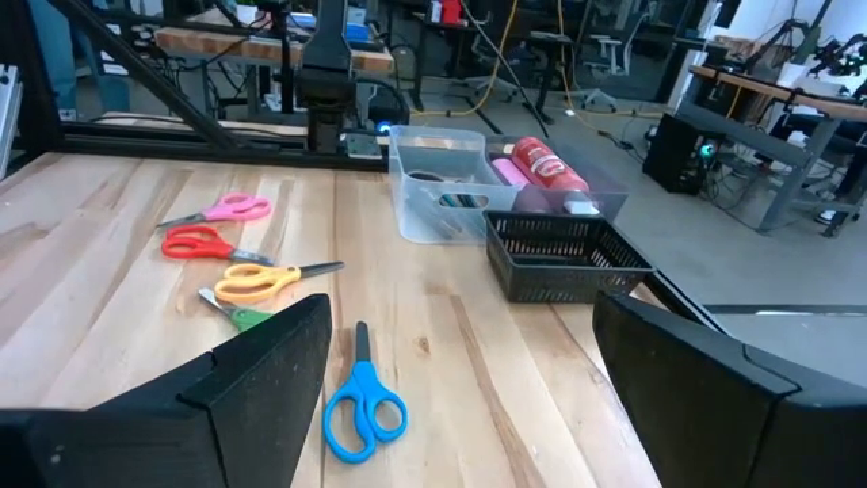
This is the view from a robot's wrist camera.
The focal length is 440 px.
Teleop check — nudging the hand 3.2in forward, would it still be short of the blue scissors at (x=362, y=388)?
yep
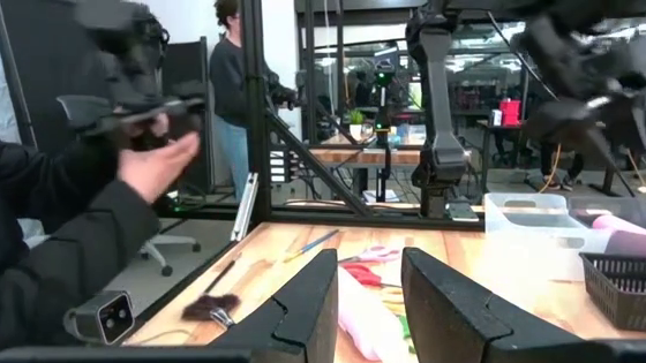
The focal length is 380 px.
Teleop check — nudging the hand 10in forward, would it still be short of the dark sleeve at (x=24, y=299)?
nope
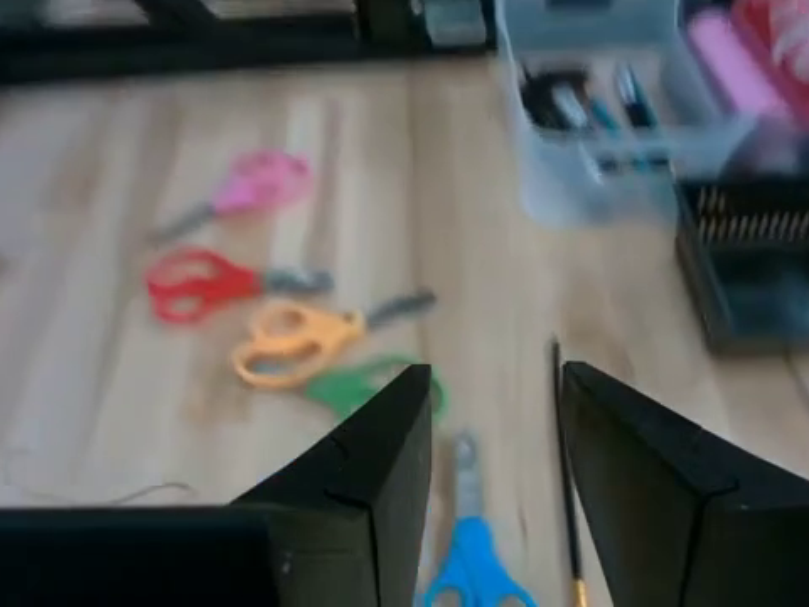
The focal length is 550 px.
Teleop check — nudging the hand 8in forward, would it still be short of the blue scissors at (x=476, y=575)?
nope
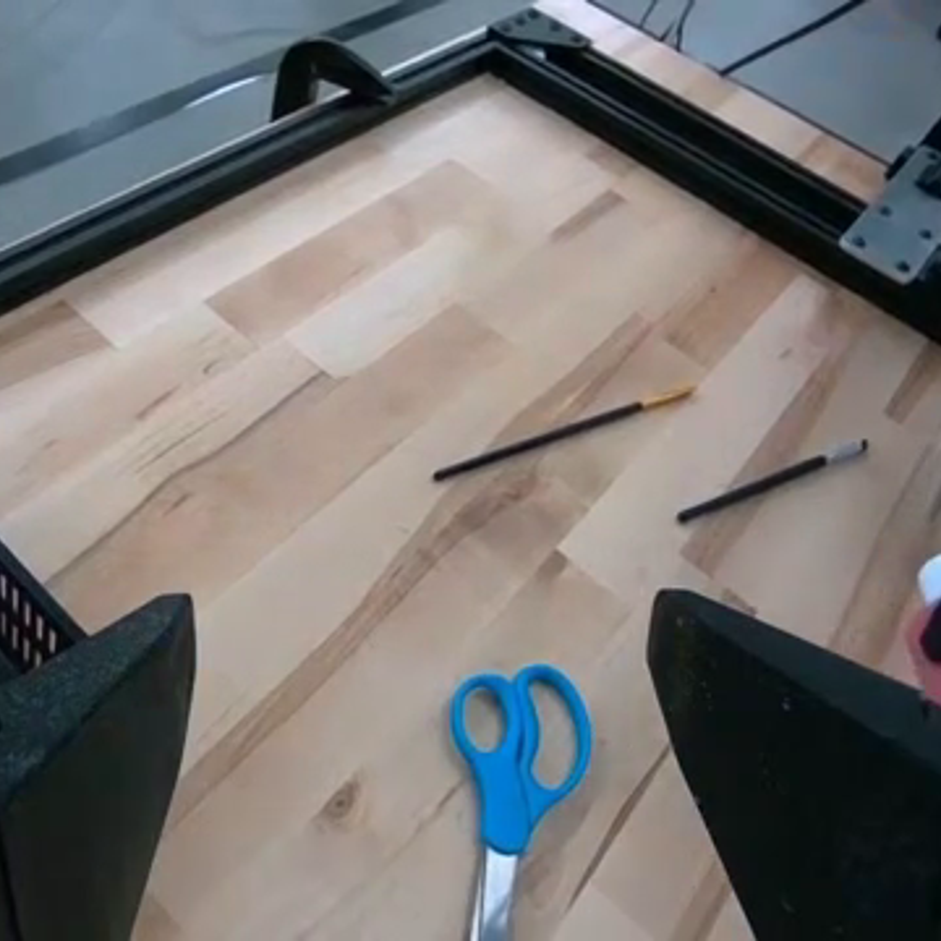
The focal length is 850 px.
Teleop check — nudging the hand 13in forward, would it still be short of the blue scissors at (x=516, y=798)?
nope
